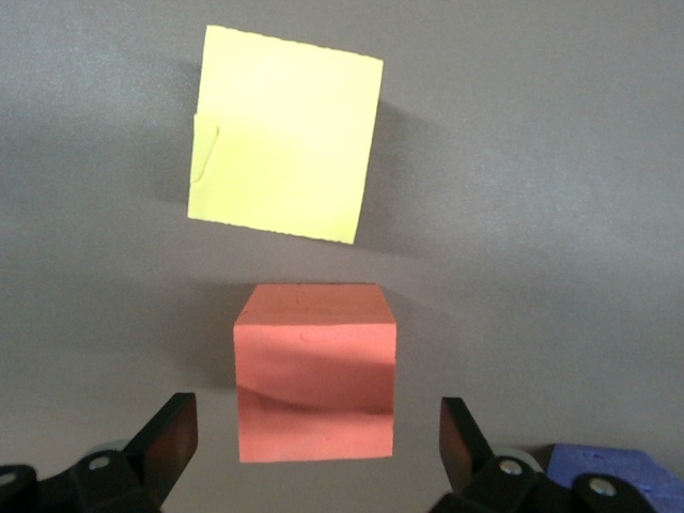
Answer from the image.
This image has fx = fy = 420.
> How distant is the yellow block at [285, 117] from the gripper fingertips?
11.4 centimeters.
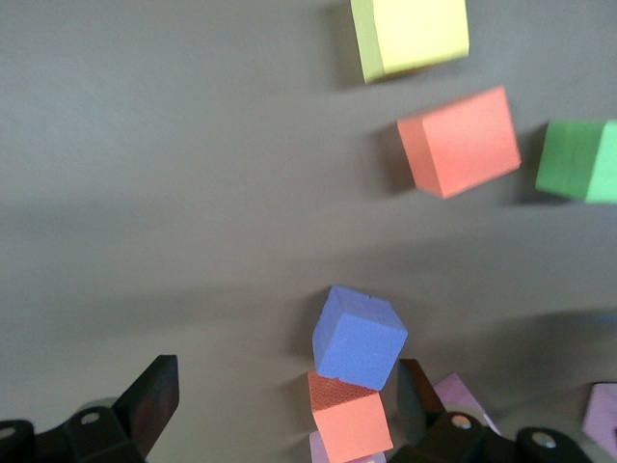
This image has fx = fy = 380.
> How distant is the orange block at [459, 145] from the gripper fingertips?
19.8 centimeters.
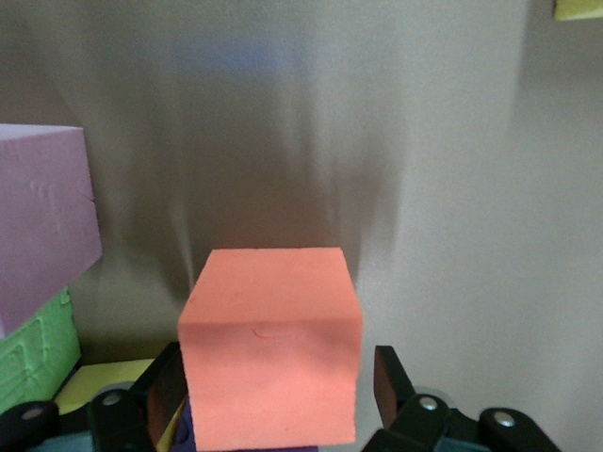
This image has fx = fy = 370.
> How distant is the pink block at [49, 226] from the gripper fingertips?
10.9 centimeters.
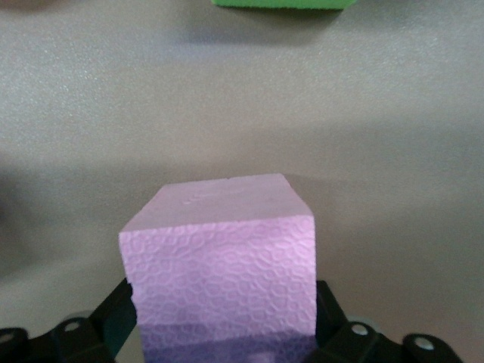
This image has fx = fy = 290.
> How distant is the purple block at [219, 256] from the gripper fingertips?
8.5 centimeters.
